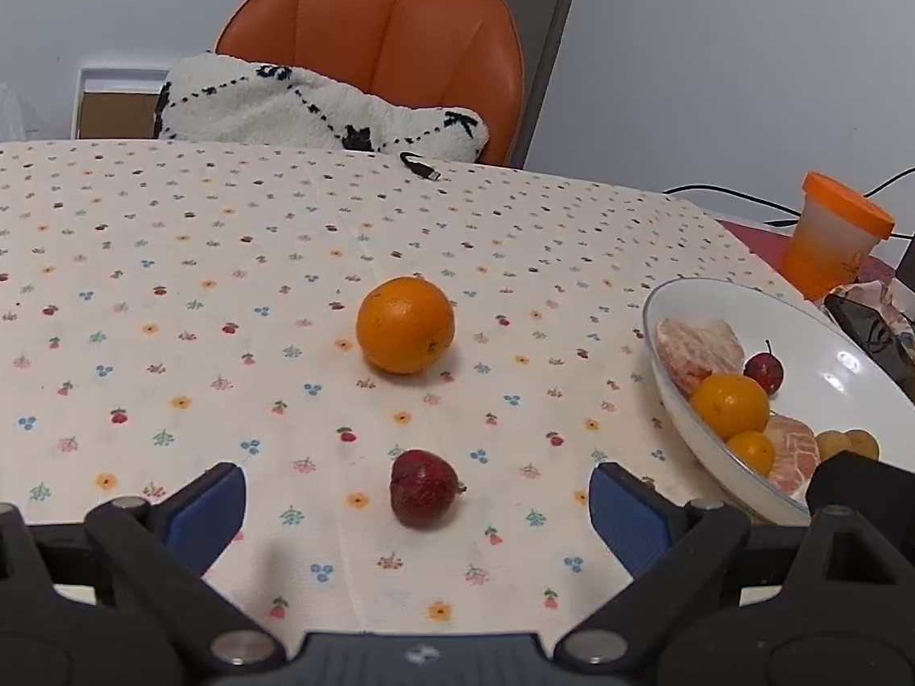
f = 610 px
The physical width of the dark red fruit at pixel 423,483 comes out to 1 inch.
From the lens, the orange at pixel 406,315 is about 10 inches away.
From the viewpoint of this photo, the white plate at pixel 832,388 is 12 inches away.
